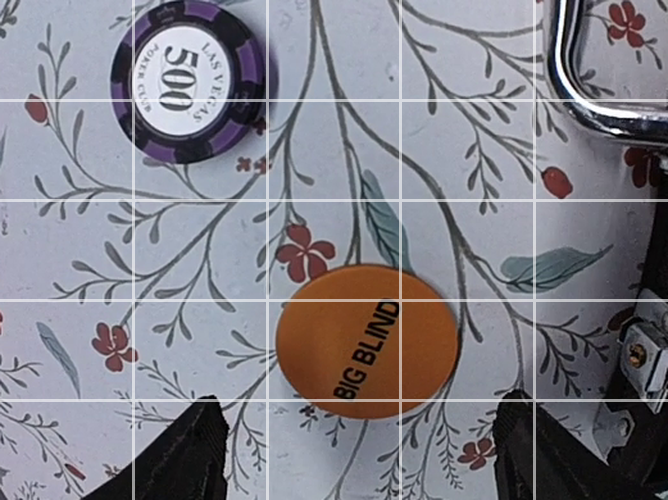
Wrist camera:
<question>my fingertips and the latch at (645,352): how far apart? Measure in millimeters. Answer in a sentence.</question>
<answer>Distance from the claw tips to the latch at (645,352) is estimated at 70 millimeters.</answer>
